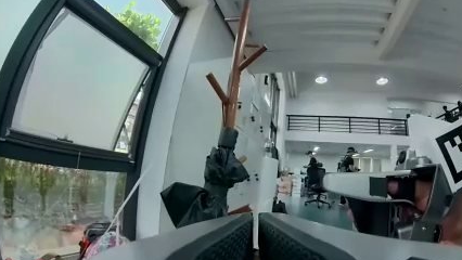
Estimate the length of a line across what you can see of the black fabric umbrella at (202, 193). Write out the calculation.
True size ≈ 16.9 cm
Edges: (174, 224), (236, 158)
Size in pixels = √((236 - 174)² + (224 - 158)²) = 91 px
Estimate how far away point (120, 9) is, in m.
0.809
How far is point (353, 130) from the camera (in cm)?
606.1
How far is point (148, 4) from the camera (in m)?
1.011
